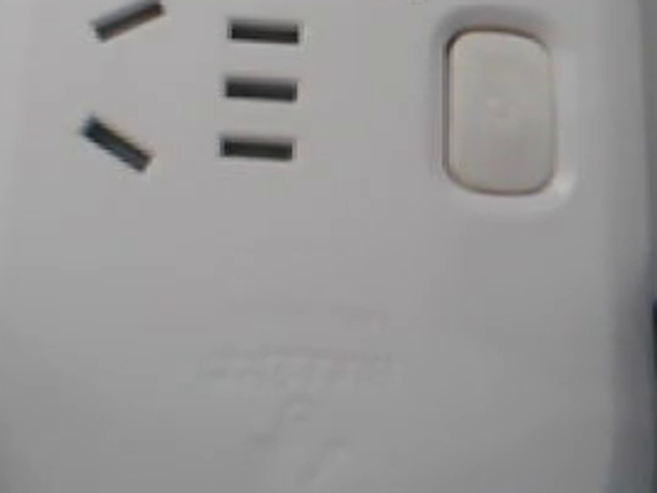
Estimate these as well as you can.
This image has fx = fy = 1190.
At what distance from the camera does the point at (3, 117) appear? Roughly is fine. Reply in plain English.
The depth at the point at (3, 117) is 5 in.
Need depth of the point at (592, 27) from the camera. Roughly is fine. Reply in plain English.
Relative to the camera, the point at (592, 27) sits at a depth of 5 in.
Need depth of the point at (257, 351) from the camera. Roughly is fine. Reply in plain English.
In camera coordinates, the point at (257, 351) has a depth of 4 in.
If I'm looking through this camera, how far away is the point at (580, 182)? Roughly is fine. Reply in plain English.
Looking through the camera, the point at (580, 182) is about 5 in away.
